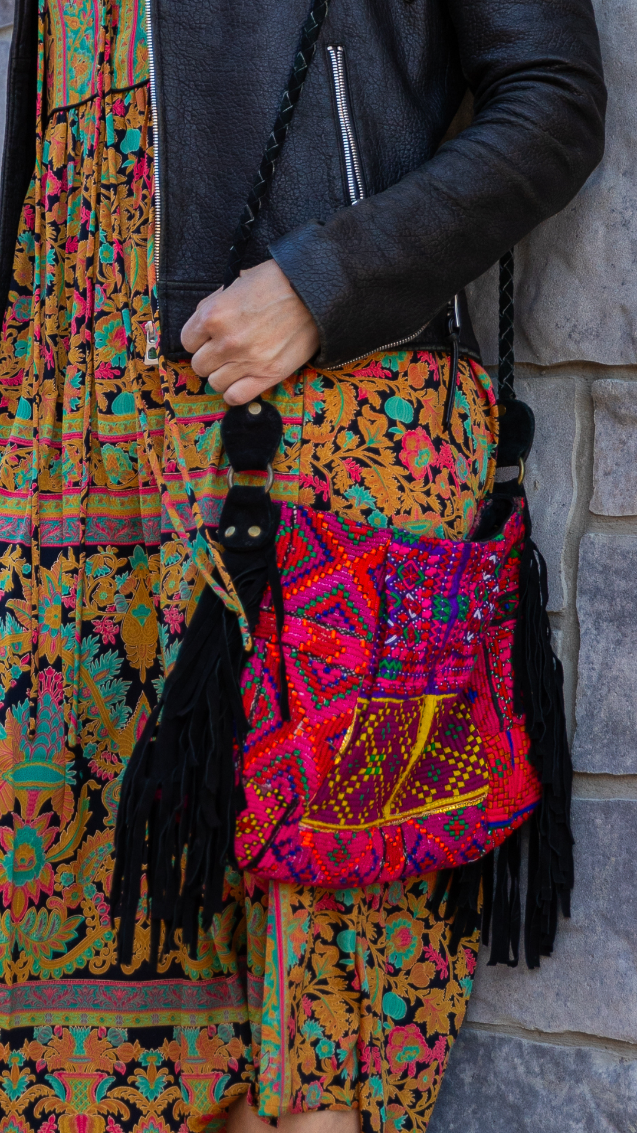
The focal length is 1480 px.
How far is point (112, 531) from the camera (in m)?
1.209
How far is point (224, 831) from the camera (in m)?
1.015
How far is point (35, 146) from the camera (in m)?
1.242
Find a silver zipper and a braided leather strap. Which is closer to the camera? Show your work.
Silver zipper: pixel (346, 126), depth ~ 108.0 cm
Braided leather strap: pixel (506, 328), depth ~ 125.1 cm
Compare the depths: 108.0 < 125.1
Closer: silver zipper
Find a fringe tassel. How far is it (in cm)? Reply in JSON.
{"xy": [544, 757], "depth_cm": 119.8}
